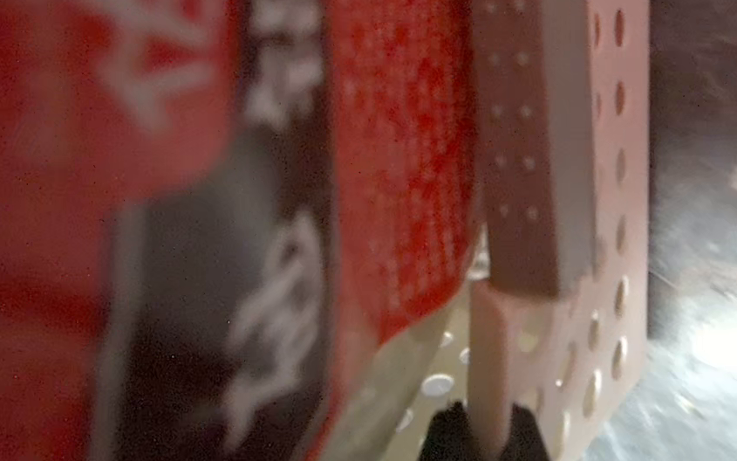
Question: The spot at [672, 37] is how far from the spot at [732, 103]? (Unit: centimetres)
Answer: 2.0 centimetres

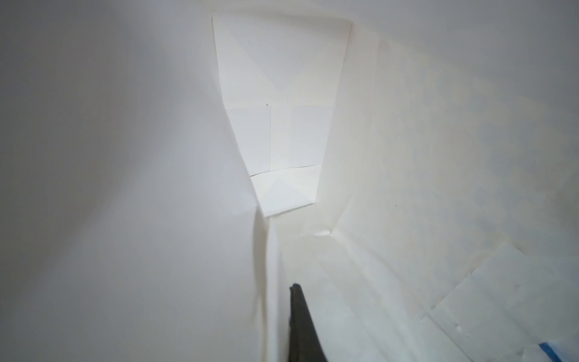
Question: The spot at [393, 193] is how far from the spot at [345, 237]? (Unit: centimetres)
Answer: 10.9 centimetres

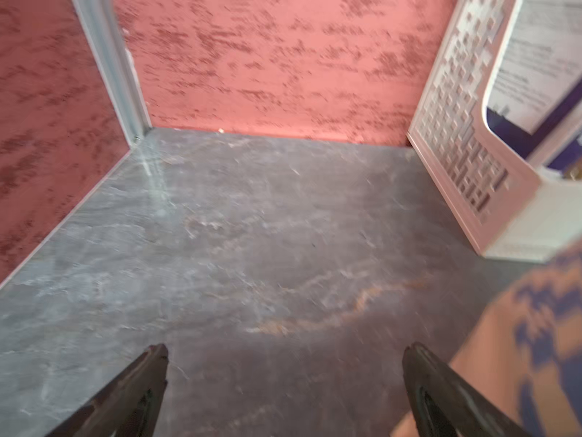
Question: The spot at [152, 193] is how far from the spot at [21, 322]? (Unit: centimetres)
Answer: 15.6 centimetres

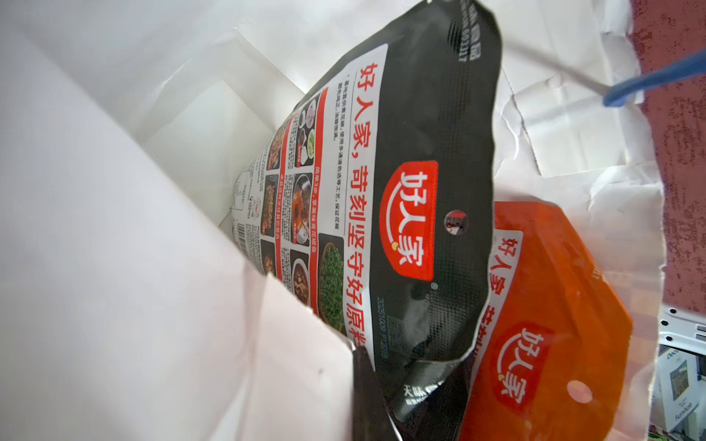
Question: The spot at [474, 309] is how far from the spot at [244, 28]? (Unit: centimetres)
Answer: 34.8 centimetres

